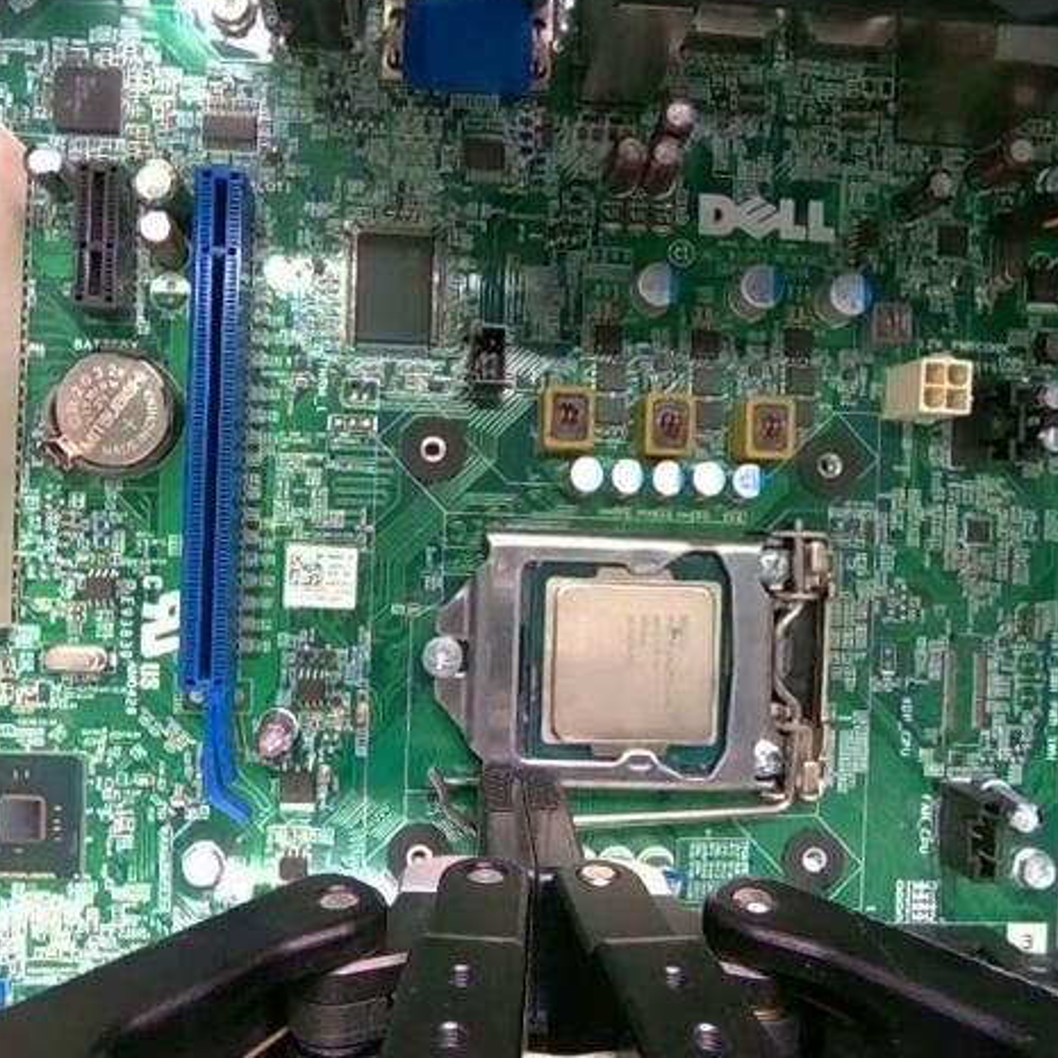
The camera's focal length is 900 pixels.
**Question:** Sweeping your eyes across from the left edge, would the dark chip @ (87, 108) be seen before or after the midpoint?
**Answer:** before

**Question:** To slide the dark chip @ (87, 108) to the horizontal centre of the photo, which way should it move, right or left?
**Answer:** right

